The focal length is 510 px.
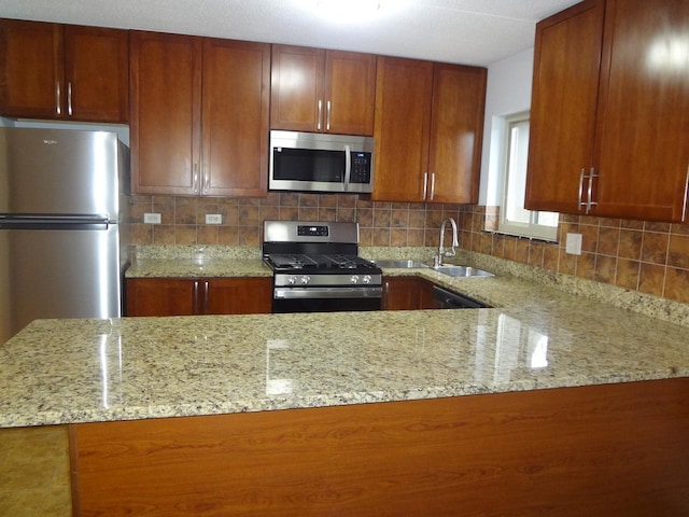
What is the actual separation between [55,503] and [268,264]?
1.76 m

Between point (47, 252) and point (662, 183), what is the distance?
2.92m

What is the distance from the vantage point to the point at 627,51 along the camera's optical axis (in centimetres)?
193

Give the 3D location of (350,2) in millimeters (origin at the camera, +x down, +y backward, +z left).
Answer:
(-1130, -2236, -26)

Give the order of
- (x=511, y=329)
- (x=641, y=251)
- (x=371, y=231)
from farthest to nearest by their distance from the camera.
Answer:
(x=371, y=231) → (x=641, y=251) → (x=511, y=329)

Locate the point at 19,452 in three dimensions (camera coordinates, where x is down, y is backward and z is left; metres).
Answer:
(1.00, -2.61, 1.67)

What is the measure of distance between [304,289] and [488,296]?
117 centimetres

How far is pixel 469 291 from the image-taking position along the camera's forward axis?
270 centimetres

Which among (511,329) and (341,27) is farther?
(341,27)

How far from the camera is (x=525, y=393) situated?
1.41 metres

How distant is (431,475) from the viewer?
1.36m

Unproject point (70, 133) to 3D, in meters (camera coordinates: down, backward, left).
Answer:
(-0.67, -2.71, 1.47)

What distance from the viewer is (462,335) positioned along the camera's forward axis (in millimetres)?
1727

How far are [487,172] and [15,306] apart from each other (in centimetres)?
305

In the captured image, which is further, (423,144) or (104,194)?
(423,144)

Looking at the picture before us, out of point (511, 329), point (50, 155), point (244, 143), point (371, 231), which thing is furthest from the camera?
point (371, 231)

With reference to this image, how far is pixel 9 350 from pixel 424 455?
1.17 meters

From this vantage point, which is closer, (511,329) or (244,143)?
(511,329)

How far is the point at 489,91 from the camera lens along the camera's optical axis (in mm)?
3559

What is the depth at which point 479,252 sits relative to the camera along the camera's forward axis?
3680 millimetres

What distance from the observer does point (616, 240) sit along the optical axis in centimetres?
243

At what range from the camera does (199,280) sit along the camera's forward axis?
311 cm

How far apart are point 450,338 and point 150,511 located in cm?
100
